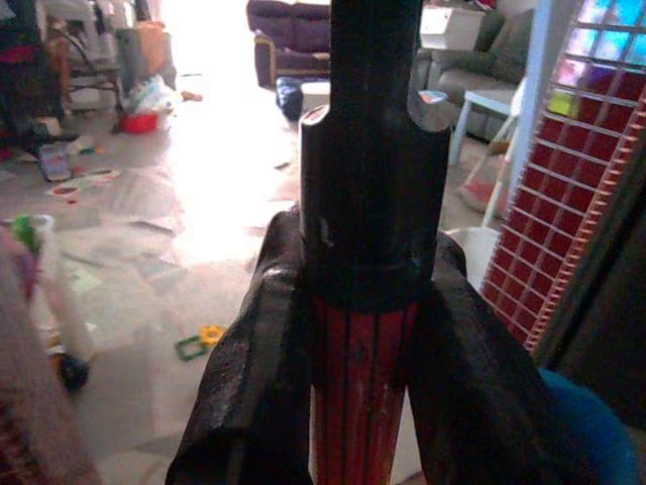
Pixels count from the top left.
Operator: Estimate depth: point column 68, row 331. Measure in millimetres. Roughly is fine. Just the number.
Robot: 961
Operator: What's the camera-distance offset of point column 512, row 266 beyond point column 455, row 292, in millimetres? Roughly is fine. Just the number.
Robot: 799
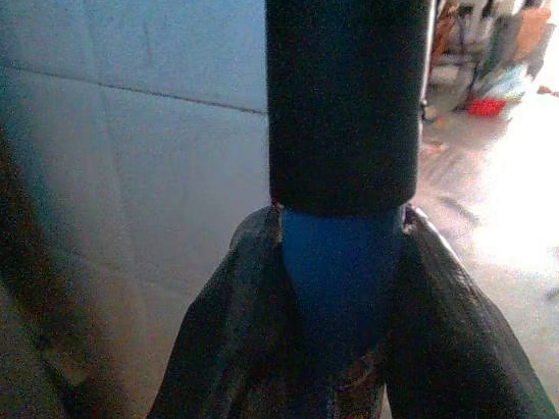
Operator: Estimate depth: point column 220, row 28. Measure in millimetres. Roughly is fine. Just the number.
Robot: 275
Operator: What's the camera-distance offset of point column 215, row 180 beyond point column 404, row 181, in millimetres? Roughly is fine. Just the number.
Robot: 283
